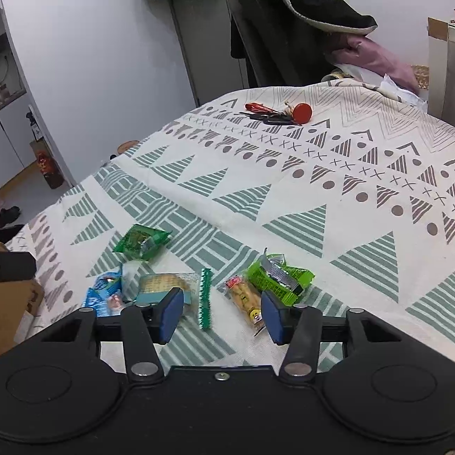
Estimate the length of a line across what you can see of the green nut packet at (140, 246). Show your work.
Actual span ≈ 3.8 cm
Endpoints: (138, 258), (146, 226)
Span in pixels = √((146 - 138)² + (258 - 226)²) = 33 px
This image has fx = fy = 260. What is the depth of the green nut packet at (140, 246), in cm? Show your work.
Depth = focal length × actual span / span in pixels = 260 × 3.8 / 33 = 29.9 cm
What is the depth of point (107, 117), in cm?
126.7
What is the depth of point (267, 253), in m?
0.251
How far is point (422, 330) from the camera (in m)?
0.153
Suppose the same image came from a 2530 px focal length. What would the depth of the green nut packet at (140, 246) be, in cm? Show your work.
Depth = focal length × actual span / span in pixels = 2530 × 3.8 / 33 = 291.3 cm
